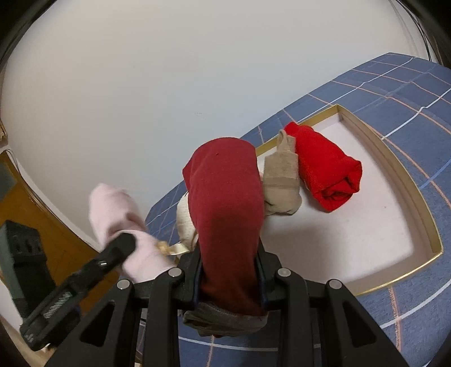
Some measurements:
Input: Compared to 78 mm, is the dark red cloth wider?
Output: No.
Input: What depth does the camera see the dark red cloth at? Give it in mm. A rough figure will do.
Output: 87 mm.
